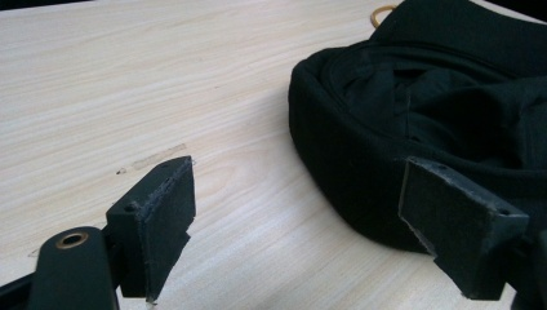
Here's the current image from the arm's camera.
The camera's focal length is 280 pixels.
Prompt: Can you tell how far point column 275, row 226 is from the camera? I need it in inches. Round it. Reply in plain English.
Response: The camera sees point column 275, row 226 at a depth of 7 inches.

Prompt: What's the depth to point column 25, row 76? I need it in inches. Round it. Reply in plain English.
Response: Relative to the camera, point column 25, row 76 sits at a depth of 10 inches.

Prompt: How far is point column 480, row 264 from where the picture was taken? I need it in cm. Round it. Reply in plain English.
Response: Point column 480, row 264 lies at roughly 6 centimetres from the camera.

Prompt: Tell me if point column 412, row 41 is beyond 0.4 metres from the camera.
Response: No.

